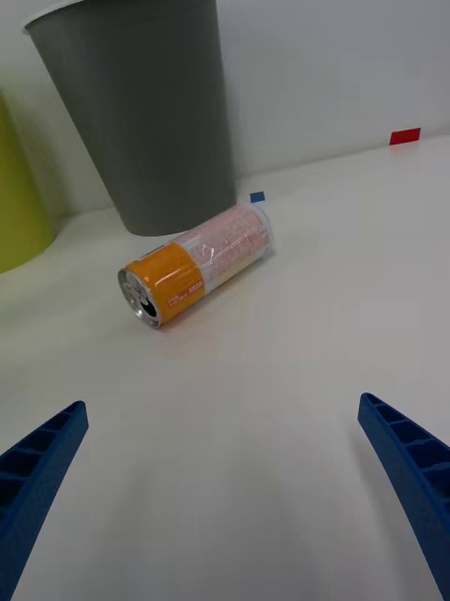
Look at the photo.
Operator: How long is the can in reality?
Robot: 5.3 inches
Operator: Jaw opening for the can?
Robot: 2.0 inches
Operator: Which of the two, the can or the gray bin, is further from the camera?
Robot: the gray bin
